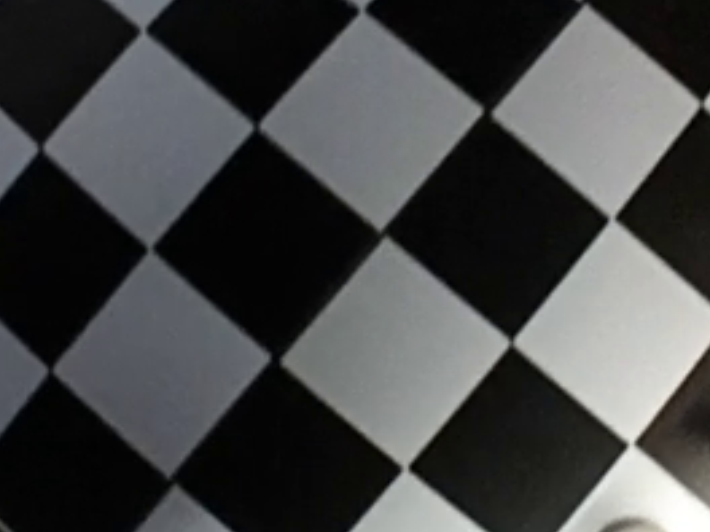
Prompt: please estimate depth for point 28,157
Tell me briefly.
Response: I'd say 17.6cm.

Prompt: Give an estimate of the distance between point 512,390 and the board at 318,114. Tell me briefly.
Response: It comes to 6.5cm.

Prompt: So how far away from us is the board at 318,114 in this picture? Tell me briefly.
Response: Roughly 17.5cm.

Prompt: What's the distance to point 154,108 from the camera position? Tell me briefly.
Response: Depth: 17.6cm.

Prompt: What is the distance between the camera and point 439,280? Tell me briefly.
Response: Close to 17.3cm.

